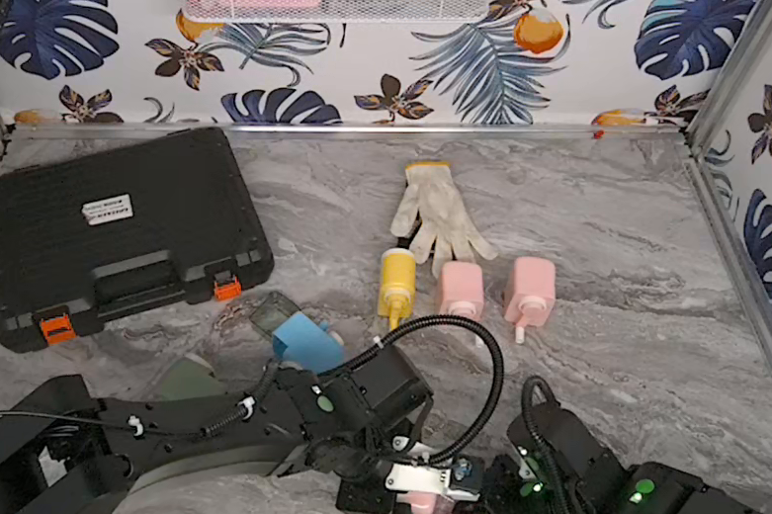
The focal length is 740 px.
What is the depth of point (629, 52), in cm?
116.4
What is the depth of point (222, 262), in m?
0.99
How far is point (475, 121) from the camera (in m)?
1.29
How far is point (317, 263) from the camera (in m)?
1.08
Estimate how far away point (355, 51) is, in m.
1.17
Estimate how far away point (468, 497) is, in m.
0.71
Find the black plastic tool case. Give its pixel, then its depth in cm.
(76, 242), 102.1 cm
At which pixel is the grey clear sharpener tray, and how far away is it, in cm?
(271, 308), 102.1 cm
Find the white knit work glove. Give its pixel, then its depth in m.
(435, 207), 1.105 m
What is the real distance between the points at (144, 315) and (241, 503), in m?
0.29
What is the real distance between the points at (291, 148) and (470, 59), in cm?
32.2
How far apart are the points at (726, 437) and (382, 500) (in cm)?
47.9
